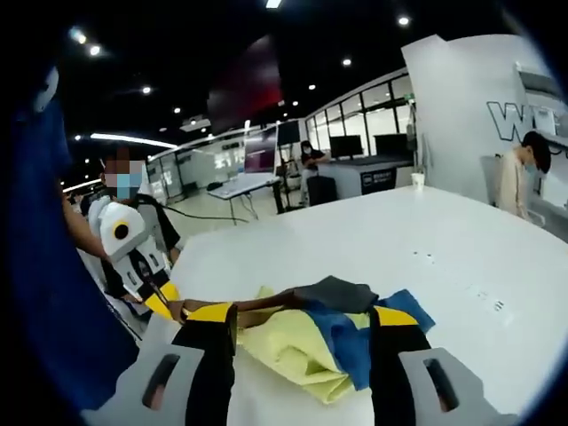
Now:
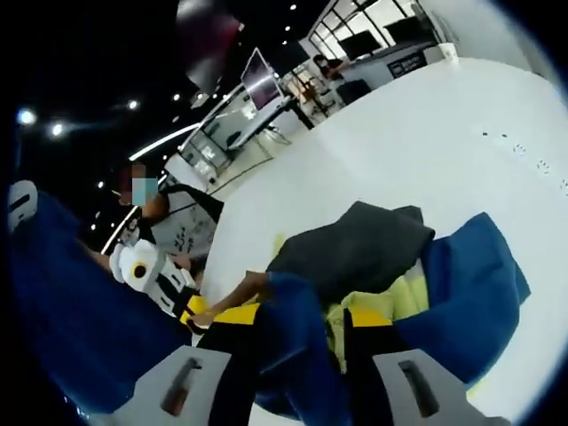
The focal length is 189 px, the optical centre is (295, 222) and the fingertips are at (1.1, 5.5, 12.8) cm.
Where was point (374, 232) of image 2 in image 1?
[342, 292]
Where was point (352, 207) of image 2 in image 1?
[326, 278]
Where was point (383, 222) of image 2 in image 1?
[348, 289]
